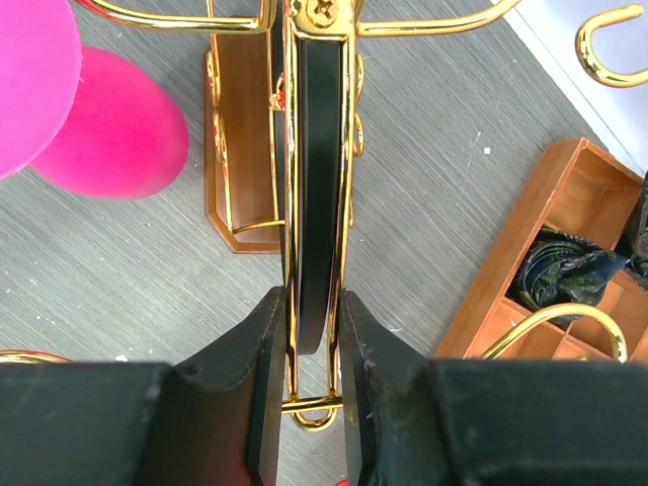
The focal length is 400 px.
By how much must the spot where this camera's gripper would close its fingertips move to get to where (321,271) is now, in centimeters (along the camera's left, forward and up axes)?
(-0.3, -2.4, 1.0)

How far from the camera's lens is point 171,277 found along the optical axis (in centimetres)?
37.8

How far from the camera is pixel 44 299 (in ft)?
1.188

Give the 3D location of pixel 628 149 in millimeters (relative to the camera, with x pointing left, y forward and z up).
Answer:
(-347, 440, 110)

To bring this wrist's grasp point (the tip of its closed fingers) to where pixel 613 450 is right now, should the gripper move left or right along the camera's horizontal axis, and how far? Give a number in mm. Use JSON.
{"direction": "right", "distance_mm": 25}

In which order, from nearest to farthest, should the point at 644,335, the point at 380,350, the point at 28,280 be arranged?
the point at 380,350 → the point at 28,280 → the point at 644,335

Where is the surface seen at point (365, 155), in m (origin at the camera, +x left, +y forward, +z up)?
(-0.046, 0.396, 0.092)

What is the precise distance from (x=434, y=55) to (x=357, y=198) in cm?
16.4

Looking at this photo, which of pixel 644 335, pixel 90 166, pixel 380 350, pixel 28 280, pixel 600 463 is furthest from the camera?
pixel 644 335

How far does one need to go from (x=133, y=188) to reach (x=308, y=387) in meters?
0.274

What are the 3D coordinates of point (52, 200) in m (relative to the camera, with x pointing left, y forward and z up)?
(0.240, 0.355, 0.042)

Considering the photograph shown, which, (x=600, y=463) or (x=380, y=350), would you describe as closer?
(x=600, y=463)

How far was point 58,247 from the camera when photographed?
36.0 centimetres

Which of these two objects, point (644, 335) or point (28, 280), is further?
point (644, 335)

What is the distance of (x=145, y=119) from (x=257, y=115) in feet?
0.567

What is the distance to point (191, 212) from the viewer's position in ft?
1.231

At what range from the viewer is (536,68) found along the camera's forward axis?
0.414 meters

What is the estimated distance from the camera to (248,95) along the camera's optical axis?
0.356 metres

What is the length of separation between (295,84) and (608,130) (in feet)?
1.564

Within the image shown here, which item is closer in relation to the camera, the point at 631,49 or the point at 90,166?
the point at 90,166

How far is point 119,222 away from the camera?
0.366 m

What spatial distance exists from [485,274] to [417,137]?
15.8 centimetres

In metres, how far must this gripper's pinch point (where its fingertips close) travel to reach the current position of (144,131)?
0.128

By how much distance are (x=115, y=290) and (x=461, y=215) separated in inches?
13.83

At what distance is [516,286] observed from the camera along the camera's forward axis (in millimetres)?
380

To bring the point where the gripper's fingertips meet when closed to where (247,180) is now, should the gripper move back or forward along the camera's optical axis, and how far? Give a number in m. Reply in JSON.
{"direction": "forward", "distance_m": 0.225}

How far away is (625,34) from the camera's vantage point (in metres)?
0.359
